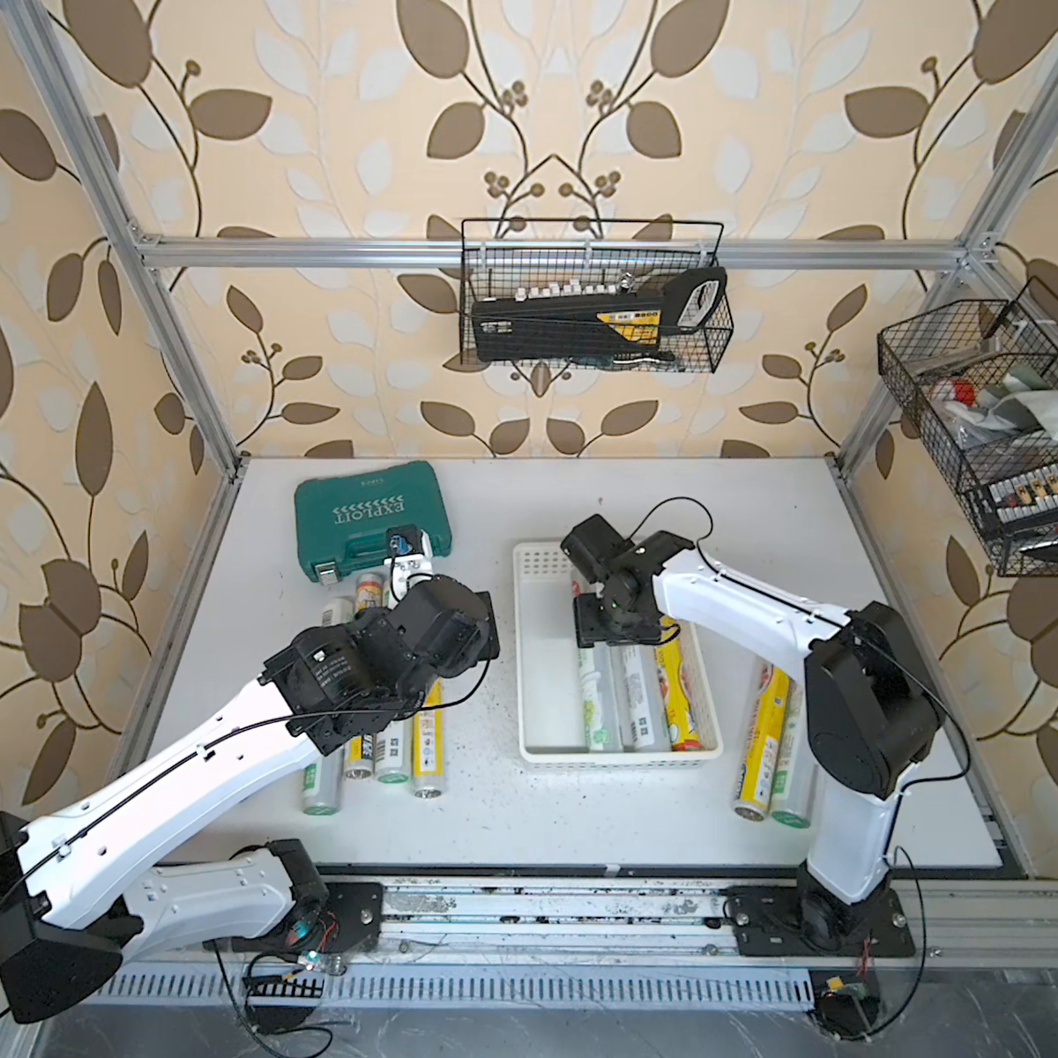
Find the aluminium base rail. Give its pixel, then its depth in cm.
(444, 942), 74.1 cm
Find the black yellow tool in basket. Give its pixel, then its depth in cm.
(634, 320), 82.9 cm
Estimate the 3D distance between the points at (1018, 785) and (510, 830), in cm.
68.2
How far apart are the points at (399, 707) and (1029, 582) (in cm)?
87.5
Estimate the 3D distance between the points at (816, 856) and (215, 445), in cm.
112.1
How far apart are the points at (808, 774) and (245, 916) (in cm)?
66.8
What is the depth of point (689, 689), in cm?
90.3
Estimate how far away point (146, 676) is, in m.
1.008
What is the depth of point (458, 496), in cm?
118.7
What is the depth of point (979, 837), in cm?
83.1
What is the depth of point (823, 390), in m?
1.135
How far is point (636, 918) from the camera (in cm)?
76.7
